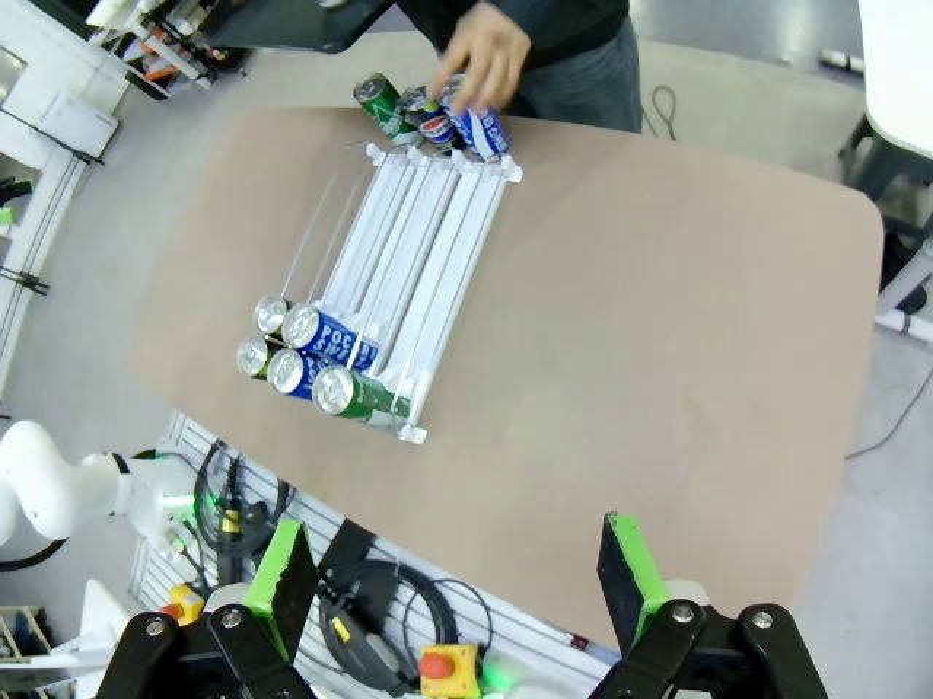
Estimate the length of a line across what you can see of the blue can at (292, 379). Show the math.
True span ~ 4.8 cm
Edges: (287, 395), (302, 354)
Span in the image = sqrt((302 - 287)**2 + (395 - 354)**2) = 44 px
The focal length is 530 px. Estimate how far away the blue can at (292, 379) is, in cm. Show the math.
Depth = focal length * true span / span in the image = 530 * 4.8 / 44 = 57.8 cm
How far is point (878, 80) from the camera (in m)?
0.516
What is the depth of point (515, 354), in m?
0.622
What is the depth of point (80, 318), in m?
2.677
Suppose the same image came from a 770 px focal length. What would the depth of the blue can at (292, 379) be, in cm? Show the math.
Depth = focal length * true span / span in the image = 770 * 4.8 / 44 = 84.0 cm
